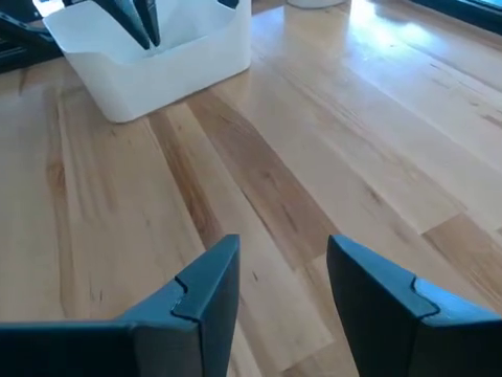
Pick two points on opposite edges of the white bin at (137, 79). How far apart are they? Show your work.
Physical size ~ 18.9 cm
Opposite edges: (70, 62), (249, 59)
Size in the image = sqrt((249 - 70)**2 + (62 - 59)**2) = 179 px
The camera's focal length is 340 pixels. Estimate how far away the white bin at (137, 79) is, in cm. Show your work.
Depth = focal length * physical size / size in the image = 340 * 18.9 / 179 = 35.9 cm
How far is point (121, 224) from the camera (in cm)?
26.0
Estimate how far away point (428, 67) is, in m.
0.364
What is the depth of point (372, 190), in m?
0.258
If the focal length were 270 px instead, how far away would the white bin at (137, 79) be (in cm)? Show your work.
Depth = focal length * physical size / size in the image = 270 * 18.9 / 179 = 28.5 cm
